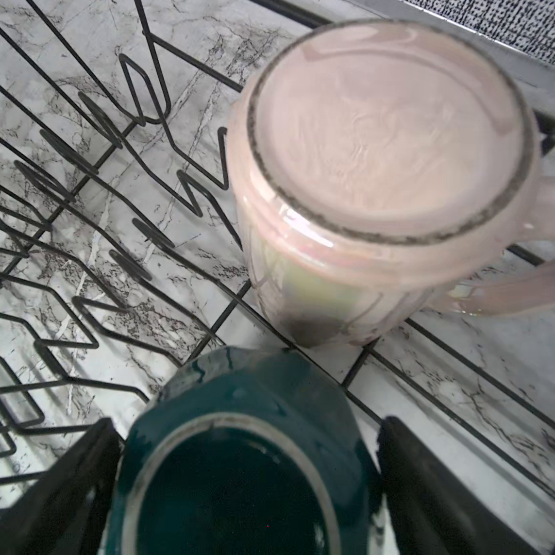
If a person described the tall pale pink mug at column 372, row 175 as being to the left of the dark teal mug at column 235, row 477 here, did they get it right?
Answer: no
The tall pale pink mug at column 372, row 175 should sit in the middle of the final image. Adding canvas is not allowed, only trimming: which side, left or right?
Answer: left
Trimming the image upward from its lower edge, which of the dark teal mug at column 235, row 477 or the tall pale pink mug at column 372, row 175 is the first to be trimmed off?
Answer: the dark teal mug
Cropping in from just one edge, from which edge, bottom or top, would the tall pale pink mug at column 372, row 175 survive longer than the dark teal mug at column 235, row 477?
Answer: bottom
